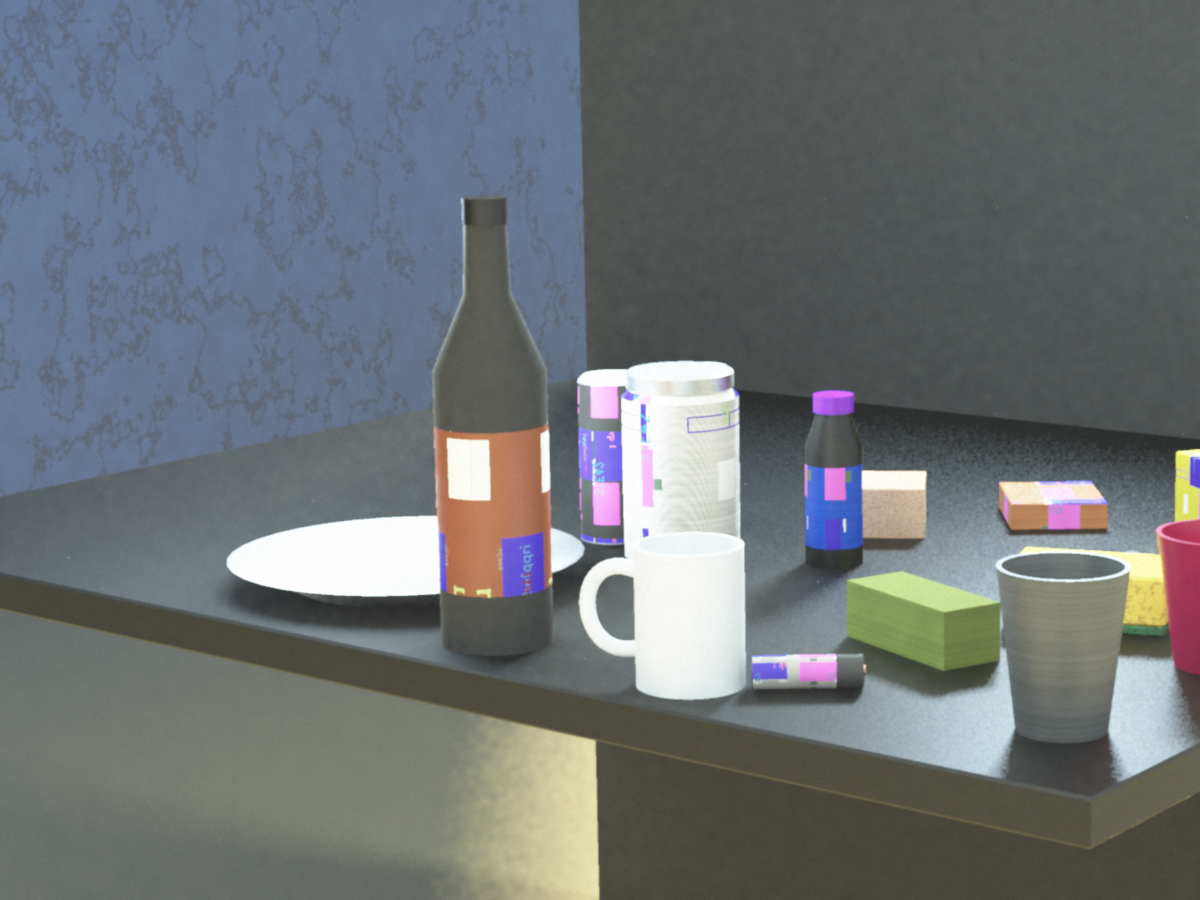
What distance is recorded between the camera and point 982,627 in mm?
1746

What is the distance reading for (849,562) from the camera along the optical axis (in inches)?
79.72

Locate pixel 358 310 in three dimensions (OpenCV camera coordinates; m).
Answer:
(-0.518, -0.299, 5.804)

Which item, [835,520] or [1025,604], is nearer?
[1025,604]

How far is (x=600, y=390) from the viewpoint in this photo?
2.085 metres

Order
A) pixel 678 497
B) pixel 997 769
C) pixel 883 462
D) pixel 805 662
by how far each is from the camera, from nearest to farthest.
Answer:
pixel 997 769, pixel 805 662, pixel 678 497, pixel 883 462

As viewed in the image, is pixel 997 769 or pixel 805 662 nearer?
pixel 997 769

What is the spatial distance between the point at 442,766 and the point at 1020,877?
1.113m

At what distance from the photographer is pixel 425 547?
2095 mm

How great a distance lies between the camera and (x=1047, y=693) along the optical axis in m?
1.567

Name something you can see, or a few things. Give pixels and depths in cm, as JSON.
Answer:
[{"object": "box", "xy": [1052, 505], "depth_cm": 213.8}, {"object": "can", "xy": [601, 457], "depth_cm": 209.4}]

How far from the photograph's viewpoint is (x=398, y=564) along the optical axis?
6.736ft

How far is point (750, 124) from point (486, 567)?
1.110m

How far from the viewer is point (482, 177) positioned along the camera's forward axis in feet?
20.508

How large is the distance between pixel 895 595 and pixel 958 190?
946 millimetres

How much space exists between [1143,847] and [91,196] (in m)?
2.881

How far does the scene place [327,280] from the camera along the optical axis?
223.89 inches

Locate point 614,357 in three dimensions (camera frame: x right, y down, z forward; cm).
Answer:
(1.6, -10.1, 295.6)
